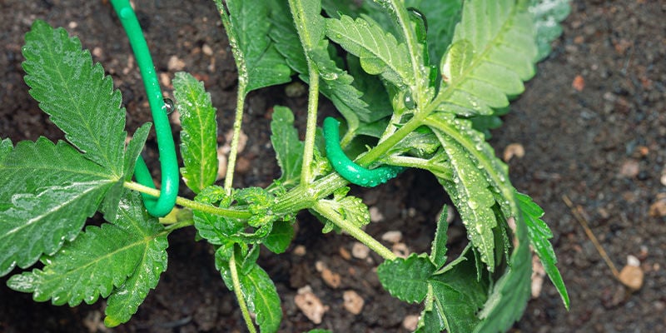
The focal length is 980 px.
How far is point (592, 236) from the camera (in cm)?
27.9
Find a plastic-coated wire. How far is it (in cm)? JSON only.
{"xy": [349, 164], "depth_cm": 20.9}
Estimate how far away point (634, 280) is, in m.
0.277
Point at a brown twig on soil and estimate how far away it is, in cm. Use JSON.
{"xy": [590, 234], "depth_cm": 27.8}
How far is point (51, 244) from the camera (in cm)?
19.5
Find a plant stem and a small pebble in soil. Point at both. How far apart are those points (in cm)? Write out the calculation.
Plant stem: at (190, 203), depth ≈ 20.9 cm
Small pebble in soil: at (537, 276), depth ≈ 27.6 cm
Gap in the image plane ≈ 9.1 cm
Depth gap = 27.6 − 20.9 = 6.7 cm
Straight-line distance = √(gap in the image plane² + depth gap²) = √(9.1² + 6.7²) = 11.3 cm
